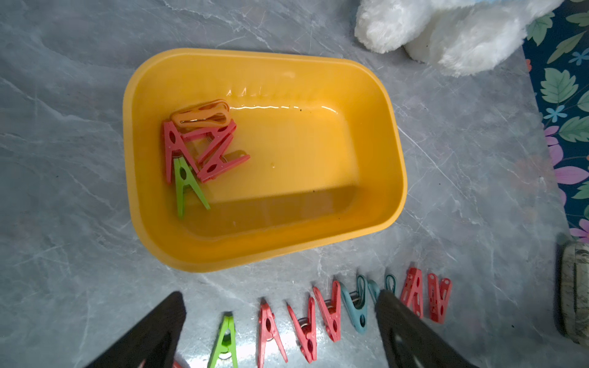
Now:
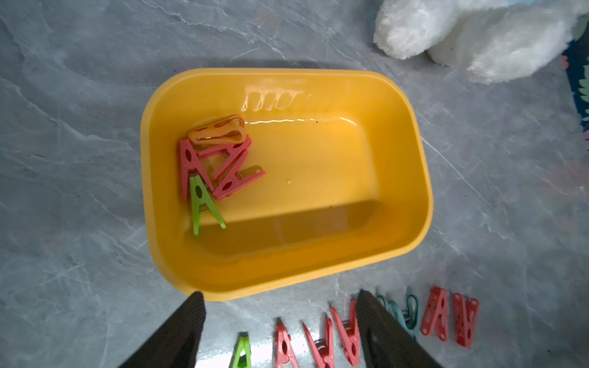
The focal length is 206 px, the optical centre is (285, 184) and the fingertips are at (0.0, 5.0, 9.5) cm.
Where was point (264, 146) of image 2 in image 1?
[249, 131]
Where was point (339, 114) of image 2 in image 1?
[321, 103]
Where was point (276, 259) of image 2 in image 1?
[261, 239]
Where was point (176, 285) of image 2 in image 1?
[162, 259]
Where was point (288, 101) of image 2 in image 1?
[272, 87]
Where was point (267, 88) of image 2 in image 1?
[251, 73]
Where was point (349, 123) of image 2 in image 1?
[332, 112]
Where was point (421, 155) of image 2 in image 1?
[397, 143]
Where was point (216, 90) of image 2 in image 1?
[200, 72]
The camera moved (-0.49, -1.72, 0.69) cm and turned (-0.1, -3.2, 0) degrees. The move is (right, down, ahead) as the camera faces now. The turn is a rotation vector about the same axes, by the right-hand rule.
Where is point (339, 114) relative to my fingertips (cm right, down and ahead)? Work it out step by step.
Match in image 1: (321, 103)
Lens distortion: small
Corrected for the turn = (321, 103) rotated by (0.1, 3.2, 0) degrees = (333, 102)
Shift in y = 102 - 114 = -12 px
Pixels from centre = 102 - 184 = -82 px
Depth = (focal length × move down - pixels from centre × move ahead) / shift = (206 × (-1.72) - (-82) × 0.69) / (-12) = (-354.32 - (-56.58)) / (-12) = -297.74 / (-12) = 24.8 cm
Right of the camera ≈ 6.5 cm
Down from the camera ≈ -7.9 cm
From the fingertips = (right, down, depth) - fingertips = (6.5, -7.9, 24.8) - (0.0, 5.0, 9.5) = (6.5, -12.9, 15.3) cm
Between the fingers? no
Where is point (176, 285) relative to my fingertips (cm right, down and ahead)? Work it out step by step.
Match in image 1: (162, 259)
Lens distortion: small
Corrected for the turn = (162, 259) rotated by (0.1, 3.2, 0) degrees = (177, 256)
Shift in y = 256 - 285 = -29 px
Pixels from centre = 256 - 184 = 72 px
Depth = (focal length × move down - pixels from centre × move ahead) / shift = (206 × (-1.72) - 72 × 0.69) / (-29) = (-354.32 - 49.68) / (-29) = -404 / (-29) = 13.9 cm
Right of the camera ≈ -7.3 cm
Down from the camera ≈ 6.4 cm
From the fingertips = (right, down, depth) - fingertips = (-7.3, 6.4, 13.9) - (0.0, 5.0, 9.5) = (-7.3, 1.4, 4.4) cm
Between the fingers? no
